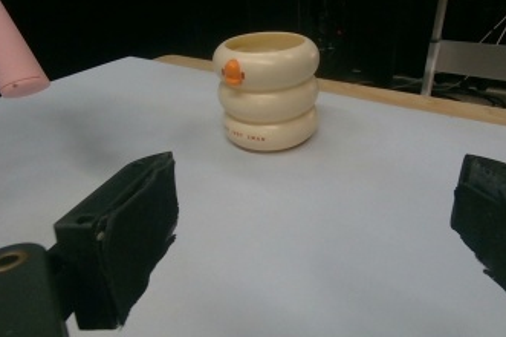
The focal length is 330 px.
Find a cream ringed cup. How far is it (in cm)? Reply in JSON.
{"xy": [268, 94], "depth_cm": 29.9}
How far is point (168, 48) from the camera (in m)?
1.141
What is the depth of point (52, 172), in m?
0.325
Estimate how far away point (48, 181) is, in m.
0.312
